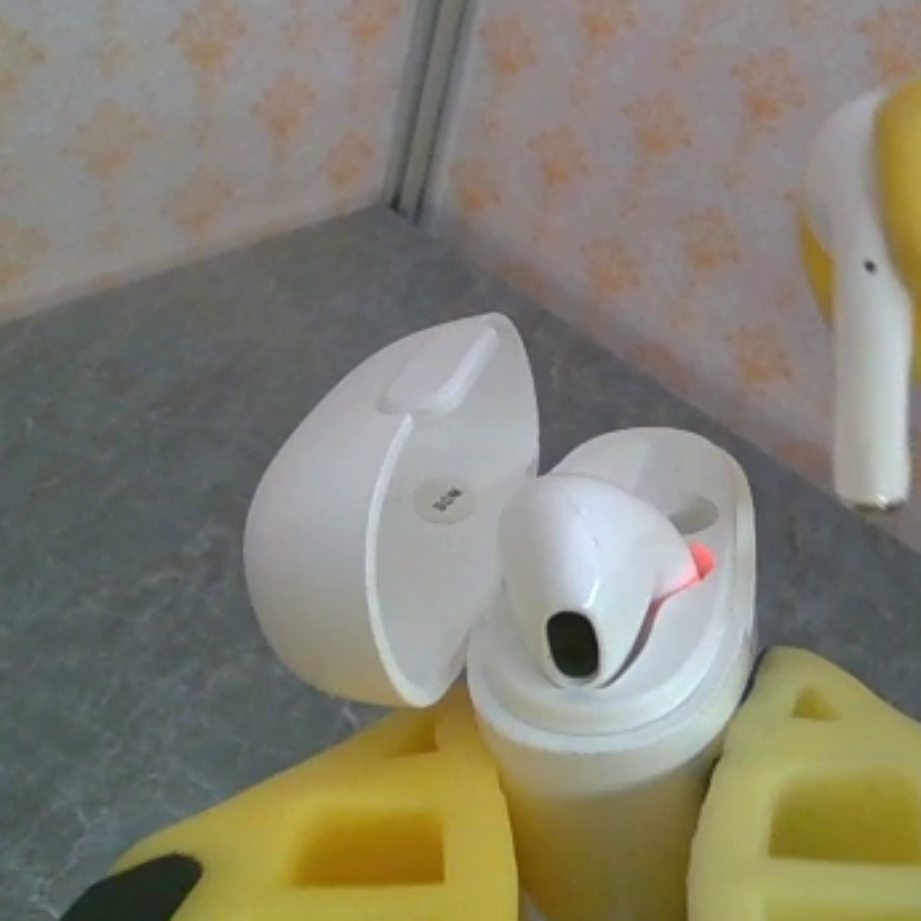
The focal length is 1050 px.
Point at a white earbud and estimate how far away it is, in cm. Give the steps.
Pixel: (842, 190)
Edges: (842, 111), (885, 509)
Apparent span = √((885 − 842)² + (509 − 111)²) = 400 px
True span ≈ 3.1 cm
Depth = focal length × true span ÷ apparent span = 1050 × 3.1 ÷ 400 = 8.1 cm
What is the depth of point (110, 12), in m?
0.609
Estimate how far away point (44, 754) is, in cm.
43.2
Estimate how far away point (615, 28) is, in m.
0.764
